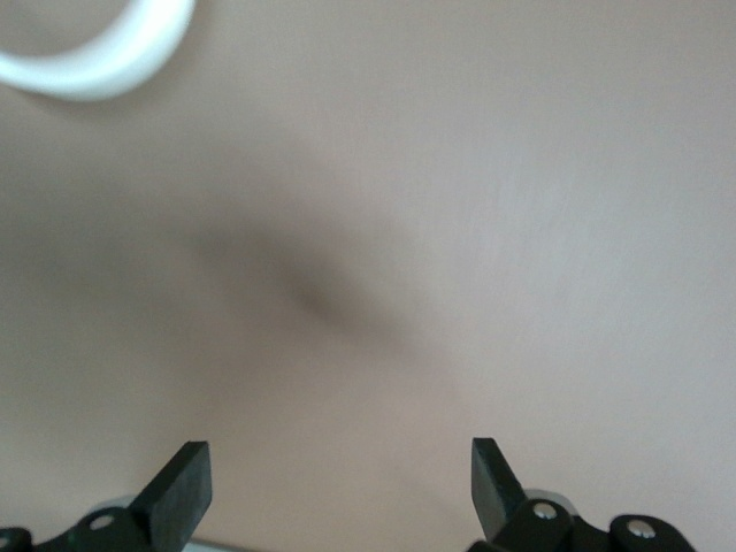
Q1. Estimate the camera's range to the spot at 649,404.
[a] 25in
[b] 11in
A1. b

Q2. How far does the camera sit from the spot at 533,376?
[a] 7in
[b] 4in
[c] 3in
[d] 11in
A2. d

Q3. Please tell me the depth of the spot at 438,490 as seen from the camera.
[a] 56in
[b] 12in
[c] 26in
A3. b

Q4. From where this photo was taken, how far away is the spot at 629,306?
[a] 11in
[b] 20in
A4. a

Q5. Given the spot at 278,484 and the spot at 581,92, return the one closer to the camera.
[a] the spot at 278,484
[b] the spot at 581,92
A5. b

